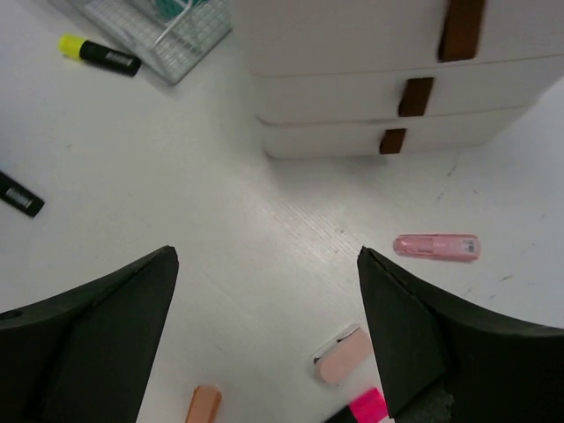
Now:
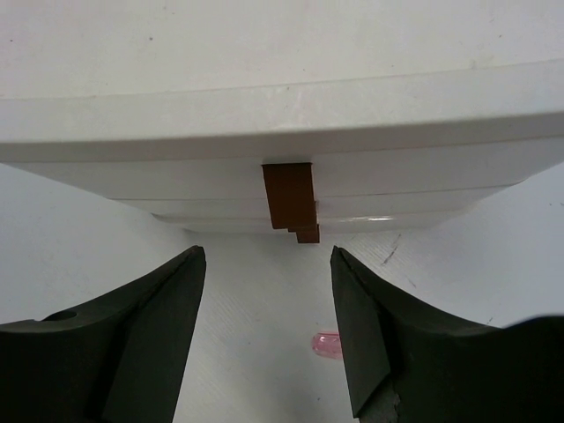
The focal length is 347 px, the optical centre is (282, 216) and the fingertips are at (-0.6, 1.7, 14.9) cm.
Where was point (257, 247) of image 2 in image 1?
[336, 168]
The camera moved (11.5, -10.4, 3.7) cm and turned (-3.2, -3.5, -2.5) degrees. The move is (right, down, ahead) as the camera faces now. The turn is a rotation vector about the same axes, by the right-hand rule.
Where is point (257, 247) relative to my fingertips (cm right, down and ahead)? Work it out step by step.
In image 1: (336, 168)
Lens distortion: small
Corrected for the turn = (336, 168) rotated by (3.2, 3.5, 2.5) degrees = (361, 150)
Disparity in x = 361 - 257 = 104 px
Pixels from centre = 361 - 282 = 79 px
Depth = (focal length * move right - pixels from centre * move ahead) / disparity = (347 * 11.5 - 79 * 3.7) / 104 = (3990.5 - 292.3) / 104 = 3698.2 / 104 = 35.6 cm
Right of the camera = (x - centre x) * depth / focal length = (257 - 282) * 35.6 / 347 = -2.6 cm
Down from the camera = (y - centre y) * depth / focal length = (247 - 216) * 35.6 / 347 = 3.2 cm
From the fingertips = (right, down, depth) - fingertips = (-2.6, 3.2, 35.6) - (-0.6, 1.7, 14.9) = (-2.0, 1.5, 20.7) cm
Between the fingers? no
